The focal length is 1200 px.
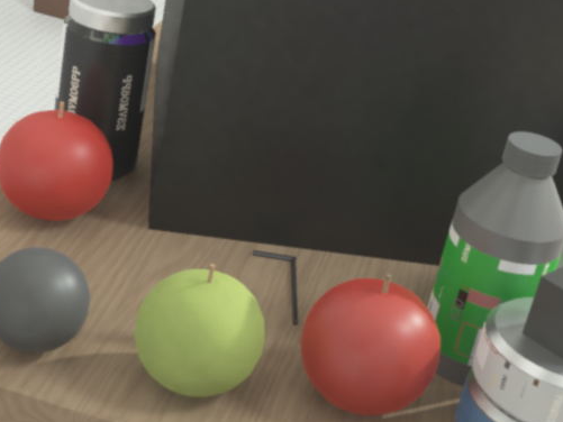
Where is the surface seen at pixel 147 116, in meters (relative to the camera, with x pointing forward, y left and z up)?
(0.949, 0.106, 0.075)

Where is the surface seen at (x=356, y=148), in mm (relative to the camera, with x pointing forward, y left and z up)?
(773, -49, 40)

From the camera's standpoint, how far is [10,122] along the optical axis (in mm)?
2898

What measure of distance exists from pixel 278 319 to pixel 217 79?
0.153 meters

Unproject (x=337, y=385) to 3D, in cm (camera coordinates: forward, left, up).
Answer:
(62.4, -2.9, -9.1)

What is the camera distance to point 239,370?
2.029 ft

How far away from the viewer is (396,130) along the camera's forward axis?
76.9 centimetres

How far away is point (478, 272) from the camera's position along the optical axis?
66.6cm

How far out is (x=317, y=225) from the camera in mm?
798

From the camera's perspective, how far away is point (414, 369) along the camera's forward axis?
24.47 inches

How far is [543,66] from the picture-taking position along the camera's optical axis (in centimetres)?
75.6

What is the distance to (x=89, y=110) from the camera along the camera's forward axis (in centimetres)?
80.3

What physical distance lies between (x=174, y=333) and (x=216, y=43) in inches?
8.19

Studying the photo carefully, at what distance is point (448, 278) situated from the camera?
0.683 meters

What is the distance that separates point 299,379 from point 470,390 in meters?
0.096

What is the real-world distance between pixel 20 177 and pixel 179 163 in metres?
0.100
